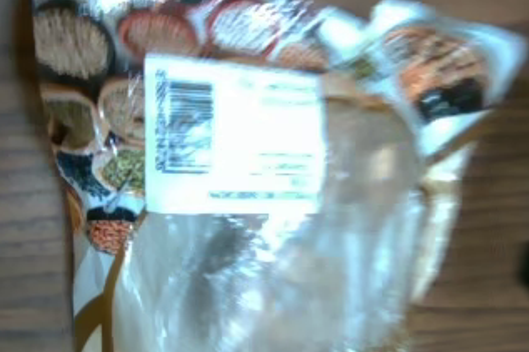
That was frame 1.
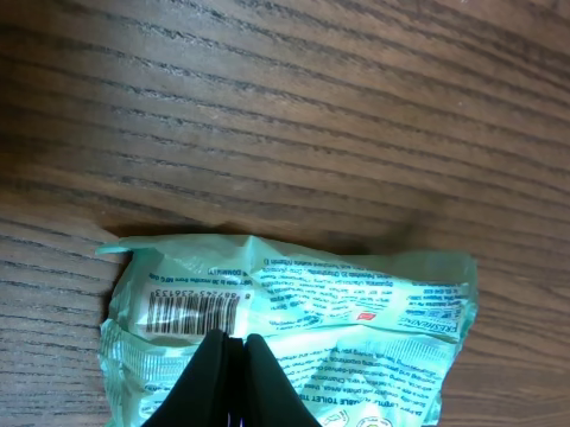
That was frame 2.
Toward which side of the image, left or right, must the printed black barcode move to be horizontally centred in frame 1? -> right
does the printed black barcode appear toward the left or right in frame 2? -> left
